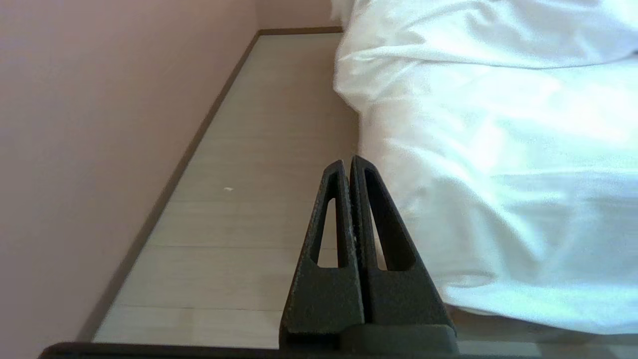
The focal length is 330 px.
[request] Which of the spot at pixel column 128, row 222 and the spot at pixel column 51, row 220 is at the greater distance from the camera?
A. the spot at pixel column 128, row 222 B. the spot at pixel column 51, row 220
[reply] A
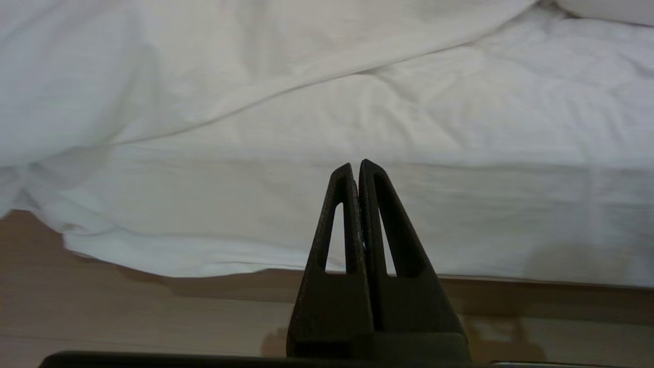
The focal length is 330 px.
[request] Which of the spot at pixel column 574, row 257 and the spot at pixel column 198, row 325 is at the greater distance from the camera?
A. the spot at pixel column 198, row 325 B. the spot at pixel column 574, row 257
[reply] A
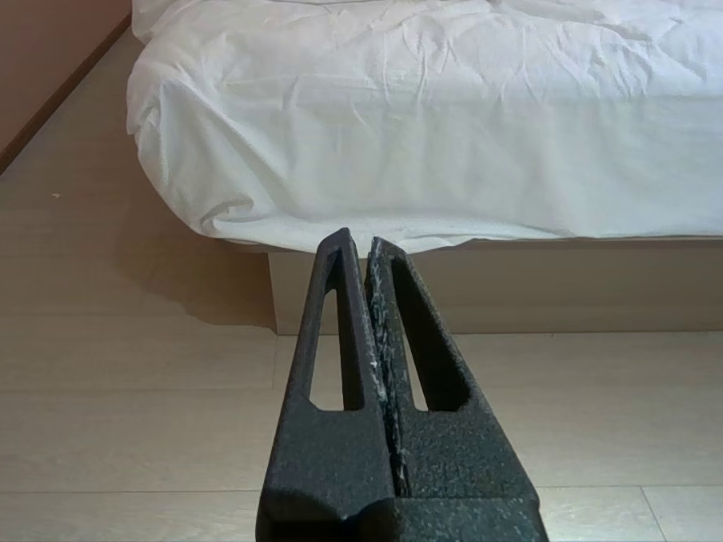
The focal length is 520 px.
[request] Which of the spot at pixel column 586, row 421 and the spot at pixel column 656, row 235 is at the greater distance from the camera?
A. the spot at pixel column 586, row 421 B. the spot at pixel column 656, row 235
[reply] A
